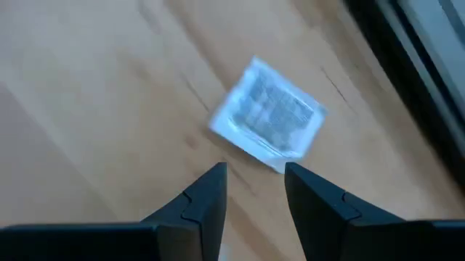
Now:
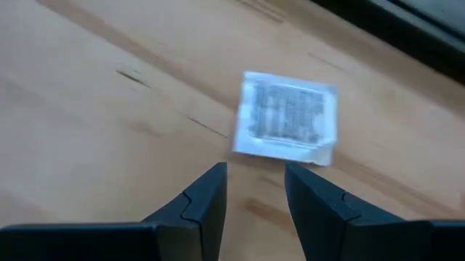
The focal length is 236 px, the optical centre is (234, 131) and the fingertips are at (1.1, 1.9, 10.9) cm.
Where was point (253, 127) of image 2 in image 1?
[236, 114]
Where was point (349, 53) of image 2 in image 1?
[358, 85]
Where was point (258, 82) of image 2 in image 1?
[261, 74]
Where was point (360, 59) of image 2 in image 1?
[363, 96]
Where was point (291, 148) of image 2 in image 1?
[261, 148]
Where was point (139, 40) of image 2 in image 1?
out of view
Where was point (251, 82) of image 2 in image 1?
[255, 71]
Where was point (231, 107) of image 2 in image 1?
[225, 86]
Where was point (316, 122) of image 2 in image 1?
[294, 134]
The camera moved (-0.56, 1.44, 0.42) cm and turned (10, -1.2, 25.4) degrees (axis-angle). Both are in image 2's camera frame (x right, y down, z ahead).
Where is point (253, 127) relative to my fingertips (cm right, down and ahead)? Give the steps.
Same point in image 1: (236, 114)
Lens distortion: small
Corrected for the turn = (236, 114) rotated by (-10, 1.2, -25.4) degrees = (242, 154)
Disparity in y = 154 - 127 = 27 px
Pixels from centre = 154 - 131 = 23 px
Depth = (focal length * move down - pixels from centre * move ahead) / disparity = (236 * 1.44 - 23 * 0.42) / 27 = (339.84 - 9.66) / 27 = 330.18 / 27 = 12.2 cm
Right of the camera = (x - centre x) * depth / focal length = (253 - 234) * 12.2 / 236 = 1.0 cm
Down from the camera = (y - centre y) * depth / focal length = (127 - 131) * 12.2 / 236 = -0.2 cm
Offset = (right, down, depth) - fingertips = (1.0, -0.2, 12.2) - (1.1, 1.9, 10.9) = (-0.1, -2.1, 1.3) cm
Between the fingers? no
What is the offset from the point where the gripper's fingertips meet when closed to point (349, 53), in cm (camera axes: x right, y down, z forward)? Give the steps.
Same point in image 1: (358, 85)
Lens distortion: small
Corrected for the turn = (358, 85) rotated by (-10, 1.2, -25.4) degrees = (337, 77)
Disparity in y = 77 - 53 = 24 px
Pixels from centre = 77 - 131 = -54 px
Depth = (focal length * move down - pixels from centre * move ahead) / disparity = (236 * 1.44 - (-54) * 0.42) / 24 = (339.84 - (-22.68)) / 24 = 362.52 / 24 = 15.1 cm
Right of the camera = (x - centre x) * depth / focal length = (349 - 234) * 15.1 / 236 = 7.4 cm
Down from the camera = (y - centre y) * depth / focal length = (53 - 131) * 15.1 / 236 = -5.0 cm
Offset = (right, down, depth) - fingertips = (7.4, -5.0, 15.1) - (1.1, 1.9, 10.9) = (6.3, -6.9, 4.2) cm
Between the fingers? no
